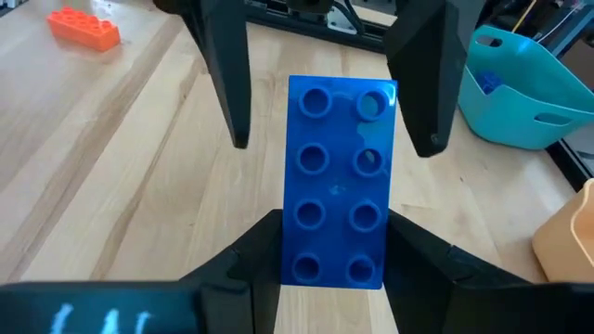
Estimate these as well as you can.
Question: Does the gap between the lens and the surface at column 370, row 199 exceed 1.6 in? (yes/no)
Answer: Yes

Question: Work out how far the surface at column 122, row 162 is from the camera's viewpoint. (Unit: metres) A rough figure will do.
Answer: From where the picture was taken, the surface at column 122, row 162 is about 0.25 m away.

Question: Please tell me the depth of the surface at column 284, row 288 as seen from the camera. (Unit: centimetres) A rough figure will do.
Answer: The depth of the surface at column 284, row 288 is 22 cm.

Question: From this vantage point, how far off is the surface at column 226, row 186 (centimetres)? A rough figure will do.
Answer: The surface at column 226, row 186 sits 26 cm from the camera.

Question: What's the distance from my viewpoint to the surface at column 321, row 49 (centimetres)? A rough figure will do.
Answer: Along the camera's viewing axis, the surface at column 321, row 49 is 46 cm out.

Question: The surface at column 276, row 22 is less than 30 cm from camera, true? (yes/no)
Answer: No

